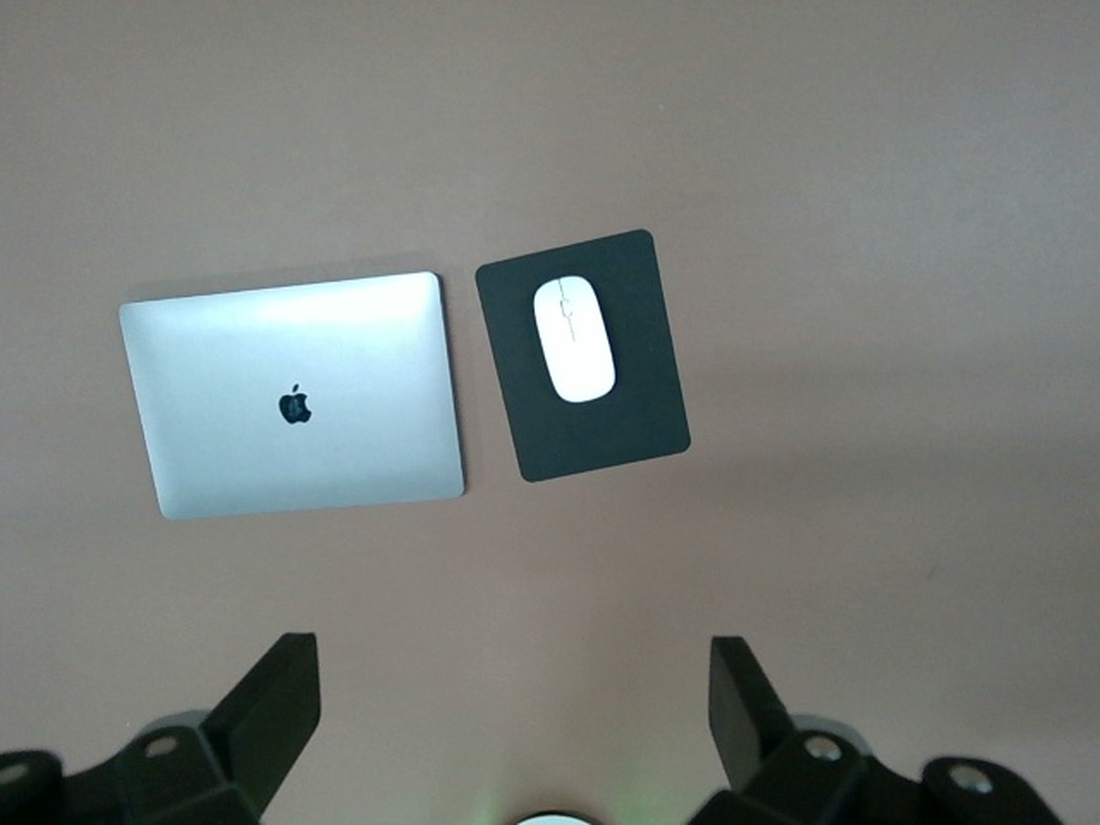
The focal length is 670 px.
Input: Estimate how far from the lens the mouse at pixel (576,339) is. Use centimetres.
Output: About 59.3 centimetres
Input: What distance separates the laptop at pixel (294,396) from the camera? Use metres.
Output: About 0.625 metres
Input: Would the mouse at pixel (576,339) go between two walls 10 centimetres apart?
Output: Yep
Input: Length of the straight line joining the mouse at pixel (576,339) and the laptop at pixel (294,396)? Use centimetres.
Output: About 27.0 centimetres
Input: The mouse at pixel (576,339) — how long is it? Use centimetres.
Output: About 11.4 centimetres
